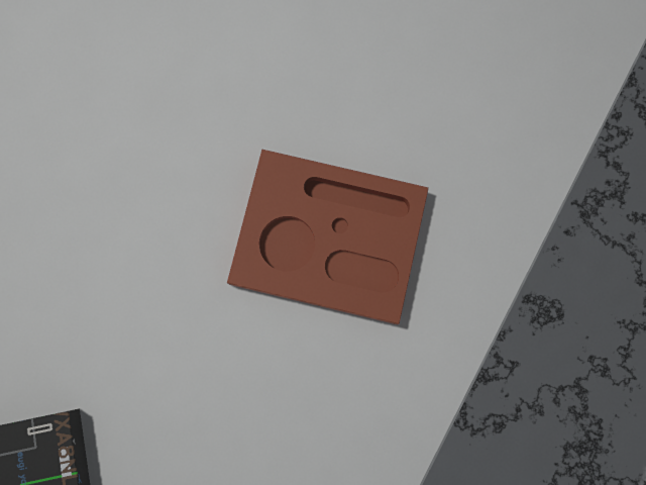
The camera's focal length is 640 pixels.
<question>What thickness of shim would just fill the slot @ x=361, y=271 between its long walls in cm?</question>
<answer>Approximately 2.2 cm</answer>
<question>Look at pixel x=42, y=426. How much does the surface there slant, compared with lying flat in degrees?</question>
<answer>Approximately 0 deg</answer>
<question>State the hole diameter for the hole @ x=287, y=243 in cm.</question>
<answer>Approximately 3.8 cm</answer>
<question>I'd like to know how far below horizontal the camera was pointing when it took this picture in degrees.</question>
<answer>Approximately 81 deg</answer>
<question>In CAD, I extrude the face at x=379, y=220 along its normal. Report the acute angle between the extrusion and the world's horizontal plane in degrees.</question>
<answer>Approximately 90 deg</answer>
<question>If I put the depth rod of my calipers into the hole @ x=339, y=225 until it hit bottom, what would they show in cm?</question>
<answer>Approximately 0.4 cm</answer>
